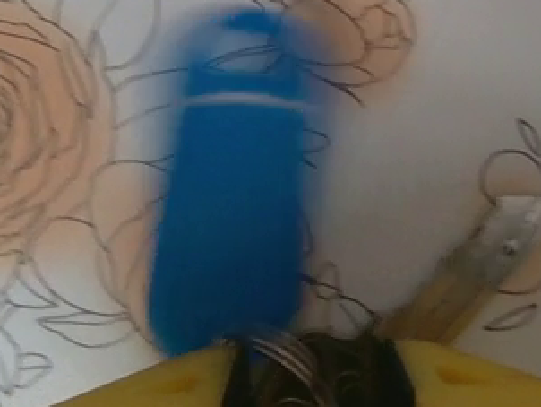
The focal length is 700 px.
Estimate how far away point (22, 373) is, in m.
0.10
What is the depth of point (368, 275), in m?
0.10
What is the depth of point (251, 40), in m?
0.10
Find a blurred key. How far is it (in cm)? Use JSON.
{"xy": [231, 192], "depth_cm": 10.1}
